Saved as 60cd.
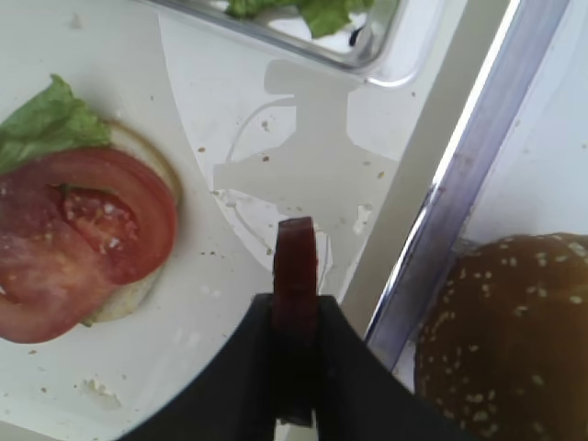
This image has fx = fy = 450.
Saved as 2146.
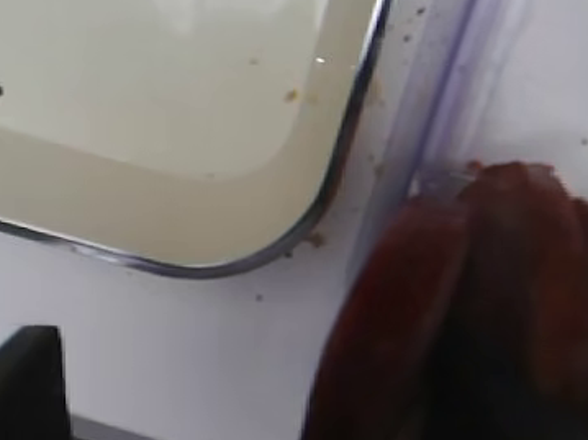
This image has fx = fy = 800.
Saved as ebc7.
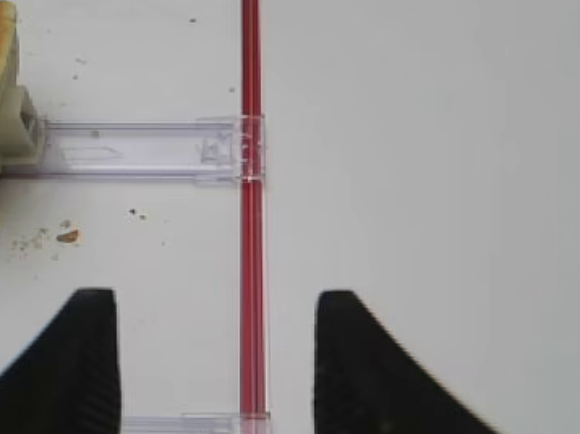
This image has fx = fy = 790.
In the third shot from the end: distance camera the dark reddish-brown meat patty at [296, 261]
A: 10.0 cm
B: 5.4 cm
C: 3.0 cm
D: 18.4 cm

A: 10.0 cm

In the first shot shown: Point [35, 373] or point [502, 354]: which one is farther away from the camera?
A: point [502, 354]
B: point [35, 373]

B: point [35, 373]

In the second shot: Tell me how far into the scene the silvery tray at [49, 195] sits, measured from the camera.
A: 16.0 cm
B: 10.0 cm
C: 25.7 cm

A: 16.0 cm

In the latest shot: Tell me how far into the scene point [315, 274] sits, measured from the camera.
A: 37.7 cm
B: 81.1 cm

A: 37.7 cm

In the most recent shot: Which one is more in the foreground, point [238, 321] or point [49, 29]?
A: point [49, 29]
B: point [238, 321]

B: point [238, 321]

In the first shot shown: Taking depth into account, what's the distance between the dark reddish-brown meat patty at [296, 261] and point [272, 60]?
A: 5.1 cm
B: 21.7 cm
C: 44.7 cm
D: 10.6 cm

D: 10.6 cm

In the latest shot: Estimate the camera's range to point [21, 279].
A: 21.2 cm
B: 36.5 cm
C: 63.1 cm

B: 36.5 cm

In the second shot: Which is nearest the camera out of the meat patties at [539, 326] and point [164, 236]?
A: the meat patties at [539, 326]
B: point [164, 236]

A: the meat patties at [539, 326]

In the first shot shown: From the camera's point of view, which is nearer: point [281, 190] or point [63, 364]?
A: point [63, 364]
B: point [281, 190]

B: point [281, 190]

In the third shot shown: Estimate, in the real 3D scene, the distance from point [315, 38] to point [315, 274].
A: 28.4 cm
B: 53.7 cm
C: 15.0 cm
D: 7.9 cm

C: 15.0 cm

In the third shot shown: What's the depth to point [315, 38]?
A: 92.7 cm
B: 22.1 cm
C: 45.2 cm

C: 45.2 cm

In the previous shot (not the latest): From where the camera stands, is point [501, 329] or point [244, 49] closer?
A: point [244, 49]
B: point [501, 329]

B: point [501, 329]

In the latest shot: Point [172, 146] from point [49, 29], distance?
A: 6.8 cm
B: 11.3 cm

B: 11.3 cm

